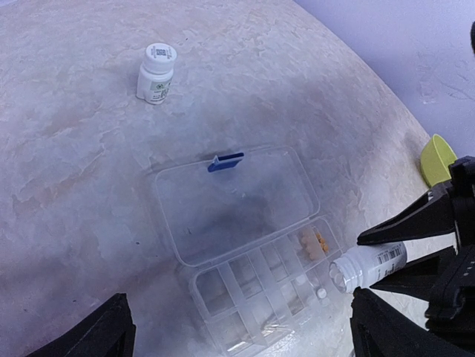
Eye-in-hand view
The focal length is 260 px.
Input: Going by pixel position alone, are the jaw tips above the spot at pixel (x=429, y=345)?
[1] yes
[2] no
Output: [1] yes
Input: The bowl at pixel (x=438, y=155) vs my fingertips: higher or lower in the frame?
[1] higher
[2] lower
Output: [1] higher
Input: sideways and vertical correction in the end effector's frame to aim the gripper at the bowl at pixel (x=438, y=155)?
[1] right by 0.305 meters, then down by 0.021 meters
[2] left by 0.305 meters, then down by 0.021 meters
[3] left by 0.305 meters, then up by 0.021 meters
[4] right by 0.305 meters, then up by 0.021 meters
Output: [1] right by 0.305 meters, then down by 0.021 meters
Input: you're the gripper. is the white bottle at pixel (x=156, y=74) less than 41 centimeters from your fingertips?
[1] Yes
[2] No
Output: [1] Yes
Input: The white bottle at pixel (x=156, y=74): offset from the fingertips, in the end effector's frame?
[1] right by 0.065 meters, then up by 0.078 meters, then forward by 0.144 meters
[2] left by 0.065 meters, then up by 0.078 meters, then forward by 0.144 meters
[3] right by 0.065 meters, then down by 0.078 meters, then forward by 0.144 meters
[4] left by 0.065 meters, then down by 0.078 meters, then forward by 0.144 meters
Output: [2] left by 0.065 meters, then up by 0.078 meters, then forward by 0.144 meters
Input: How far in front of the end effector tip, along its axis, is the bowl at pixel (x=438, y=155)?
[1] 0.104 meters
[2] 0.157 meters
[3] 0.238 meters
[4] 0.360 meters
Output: [3] 0.238 meters
